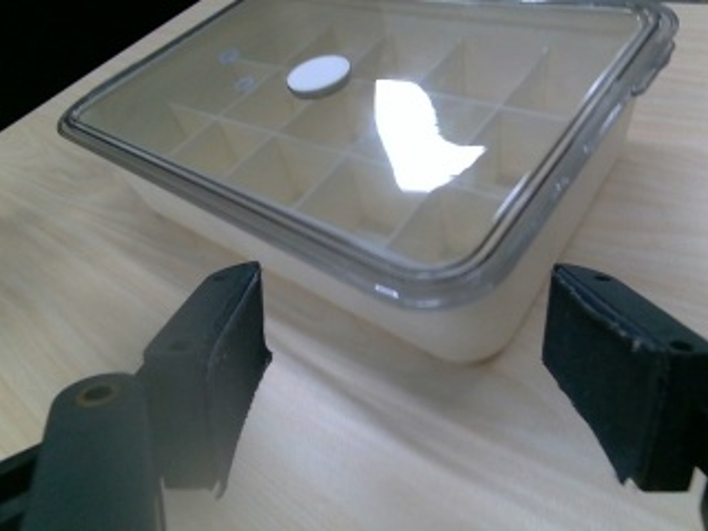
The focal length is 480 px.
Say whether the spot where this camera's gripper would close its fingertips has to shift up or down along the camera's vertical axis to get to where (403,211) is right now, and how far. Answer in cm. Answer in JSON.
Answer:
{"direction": "up", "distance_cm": 3.8}

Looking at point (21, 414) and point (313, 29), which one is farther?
point (313, 29)

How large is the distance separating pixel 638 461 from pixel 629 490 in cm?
12.3

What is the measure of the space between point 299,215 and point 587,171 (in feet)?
0.441

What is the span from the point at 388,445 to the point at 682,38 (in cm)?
35.3

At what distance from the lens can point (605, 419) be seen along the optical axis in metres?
0.081

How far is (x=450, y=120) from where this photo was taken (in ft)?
0.903

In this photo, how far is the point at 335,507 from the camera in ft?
0.628

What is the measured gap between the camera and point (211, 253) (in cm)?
30.7

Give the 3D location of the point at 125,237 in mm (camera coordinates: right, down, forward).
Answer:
(-162, -20, 342)

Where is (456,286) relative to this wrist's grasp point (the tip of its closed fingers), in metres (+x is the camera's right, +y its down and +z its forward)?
(0.021, -0.002, 0.034)

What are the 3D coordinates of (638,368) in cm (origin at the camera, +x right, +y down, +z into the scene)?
(4.3, 1.5, 7.1)

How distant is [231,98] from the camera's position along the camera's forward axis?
0.360 meters

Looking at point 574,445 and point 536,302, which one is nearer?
point 574,445

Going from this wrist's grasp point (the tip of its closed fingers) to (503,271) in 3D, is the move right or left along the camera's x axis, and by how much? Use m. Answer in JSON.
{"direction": "right", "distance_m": 0.036}

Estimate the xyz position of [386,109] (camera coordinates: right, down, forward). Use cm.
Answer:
(1.9, -9.1, 28.0)

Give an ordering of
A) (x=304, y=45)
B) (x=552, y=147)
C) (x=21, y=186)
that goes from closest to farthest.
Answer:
(x=552, y=147)
(x=304, y=45)
(x=21, y=186)

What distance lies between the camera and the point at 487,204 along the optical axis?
0.217 meters

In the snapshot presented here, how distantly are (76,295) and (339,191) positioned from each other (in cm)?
19.1

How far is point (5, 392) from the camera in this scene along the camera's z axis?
275 millimetres

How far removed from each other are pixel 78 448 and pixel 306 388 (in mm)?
177

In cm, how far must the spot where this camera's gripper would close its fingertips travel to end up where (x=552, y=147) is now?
10.1

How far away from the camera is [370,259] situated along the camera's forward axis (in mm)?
161

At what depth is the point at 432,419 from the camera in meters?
0.204

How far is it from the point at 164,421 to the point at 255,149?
23.0 cm

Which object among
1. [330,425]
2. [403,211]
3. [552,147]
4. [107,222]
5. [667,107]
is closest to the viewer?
[552,147]

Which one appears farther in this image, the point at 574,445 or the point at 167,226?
the point at 167,226
